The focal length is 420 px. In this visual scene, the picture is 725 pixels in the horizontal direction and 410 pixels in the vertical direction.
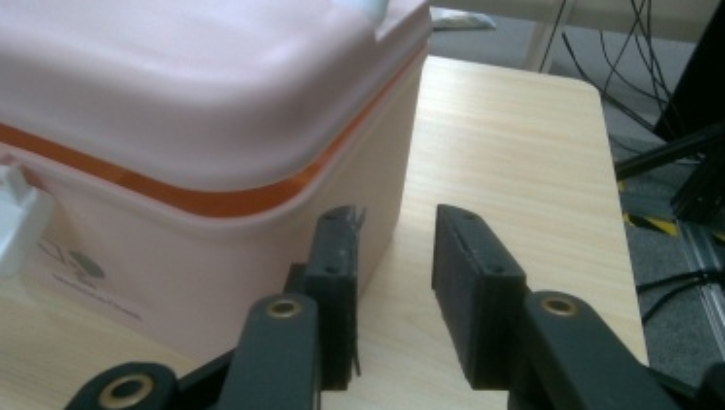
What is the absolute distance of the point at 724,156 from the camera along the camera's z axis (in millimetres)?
1048

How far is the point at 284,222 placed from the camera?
10.9 centimetres

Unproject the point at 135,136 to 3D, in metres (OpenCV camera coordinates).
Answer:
(-0.057, -0.017, 0.105)

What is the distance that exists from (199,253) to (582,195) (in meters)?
0.285

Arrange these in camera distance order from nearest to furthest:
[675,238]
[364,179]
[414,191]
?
[364,179]
[414,191]
[675,238]

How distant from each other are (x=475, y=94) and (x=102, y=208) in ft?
1.210

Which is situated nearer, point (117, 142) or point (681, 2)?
point (117, 142)

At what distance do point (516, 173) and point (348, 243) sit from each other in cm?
27.7

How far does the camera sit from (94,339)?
22.0 centimetres

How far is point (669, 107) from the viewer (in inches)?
47.10

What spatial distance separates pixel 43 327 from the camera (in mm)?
223

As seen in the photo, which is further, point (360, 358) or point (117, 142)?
point (360, 358)

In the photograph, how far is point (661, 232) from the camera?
1155 millimetres

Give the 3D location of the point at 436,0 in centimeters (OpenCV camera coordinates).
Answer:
(26.2, -72.7, 151.2)

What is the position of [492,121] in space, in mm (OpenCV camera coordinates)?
(119, -76, 388)

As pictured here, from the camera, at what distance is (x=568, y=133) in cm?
37.7

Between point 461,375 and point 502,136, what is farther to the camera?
point 502,136

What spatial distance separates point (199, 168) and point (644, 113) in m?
1.868

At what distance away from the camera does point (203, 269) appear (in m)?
0.128

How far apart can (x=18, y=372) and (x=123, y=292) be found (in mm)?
84

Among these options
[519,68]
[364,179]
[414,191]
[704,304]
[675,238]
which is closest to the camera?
[364,179]

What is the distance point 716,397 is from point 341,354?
0.178ft

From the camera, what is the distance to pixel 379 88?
149 millimetres
